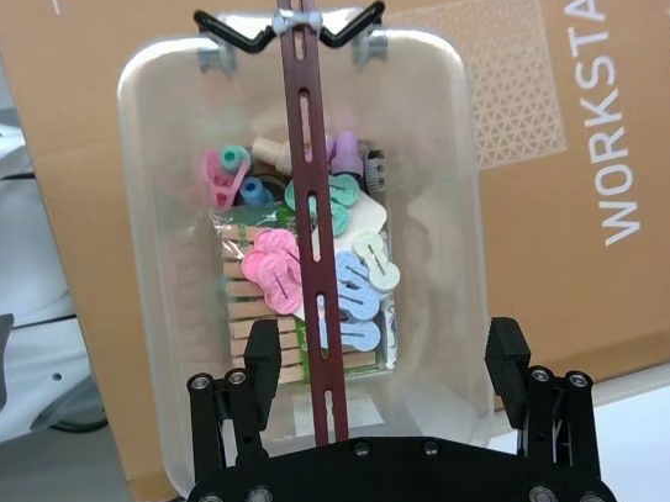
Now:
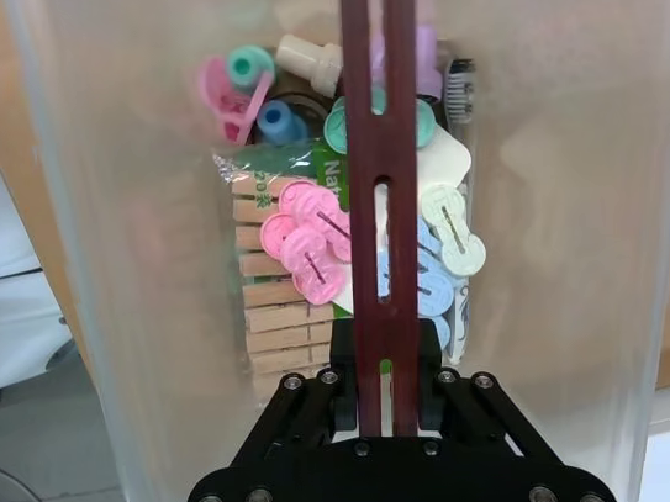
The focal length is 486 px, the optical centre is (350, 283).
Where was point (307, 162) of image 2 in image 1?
[274, 218]
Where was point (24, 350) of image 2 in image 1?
[16, 406]
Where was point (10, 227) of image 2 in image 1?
[32, 284]
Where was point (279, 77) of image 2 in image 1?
[254, 163]
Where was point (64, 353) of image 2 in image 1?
[49, 415]
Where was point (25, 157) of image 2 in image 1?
[70, 216]
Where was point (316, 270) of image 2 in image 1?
[281, 287]
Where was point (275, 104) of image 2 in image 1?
[251, 179]
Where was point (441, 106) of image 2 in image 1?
[363, 181]
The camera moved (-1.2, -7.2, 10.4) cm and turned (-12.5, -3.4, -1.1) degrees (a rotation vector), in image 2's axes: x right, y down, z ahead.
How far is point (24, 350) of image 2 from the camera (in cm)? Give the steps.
Match in image 1: (16, 406)
Lens distortion: small
Without the rotation = (16, 406) rotated by (12.5, 3.4, 1.1) degrees = (64, 289)
Shift in y = 289 - 350 = -61 px
Pixels from centre = 289 - 283 = 6 px
Depth = (focal length * move down - pixels from centre * move ahead) / shift = (486 * (-7.2) - 6 * 10.4) / (-61) = (-3499.2 - 62.4) / (-61) = -3561.6 / (-61) = 58.4 cm
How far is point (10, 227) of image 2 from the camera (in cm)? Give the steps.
Match in image 1: (32, 284)
Lens distortion: small
Without the rotation = (32, 284) rotated by (12.5, 3.4, 1.1) degrees = (66, 172)
Shift in x = 66 - 10 = 56 px
Pixels from centre = 66 - 350 = -284 px
Depth = (focal length * move right - pixels from centre * move ahead) / shift = (486 * (-1.2) - (-284) * 10.4) / 56 = (-583.2 - (-2953.6)) / 56 = 2370.4 / 56 = 42.3 cm
